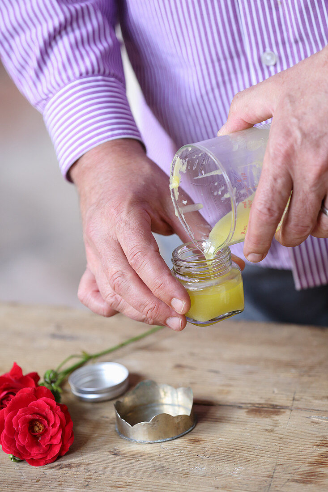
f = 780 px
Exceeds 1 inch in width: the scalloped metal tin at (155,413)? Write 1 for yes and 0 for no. 1
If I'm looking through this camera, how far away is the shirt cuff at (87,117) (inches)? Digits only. 24.0
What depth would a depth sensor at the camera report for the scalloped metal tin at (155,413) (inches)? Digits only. 22.4
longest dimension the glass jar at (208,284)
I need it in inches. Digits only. 2.3
